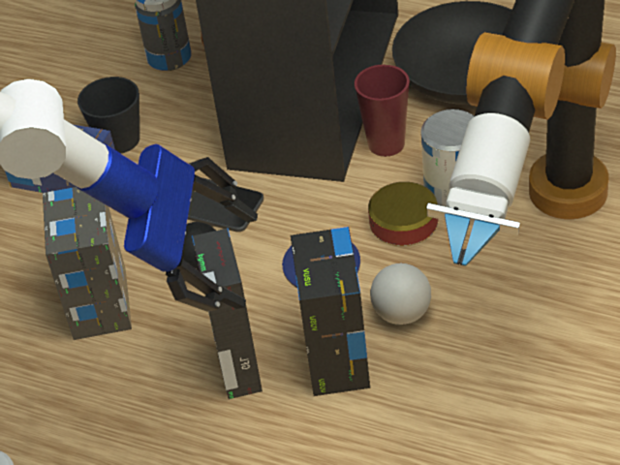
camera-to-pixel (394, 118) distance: 186 centimeters
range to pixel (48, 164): 121 centimeters
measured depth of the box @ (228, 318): 156 centimeters
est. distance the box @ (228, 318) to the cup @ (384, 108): 41 centimeters
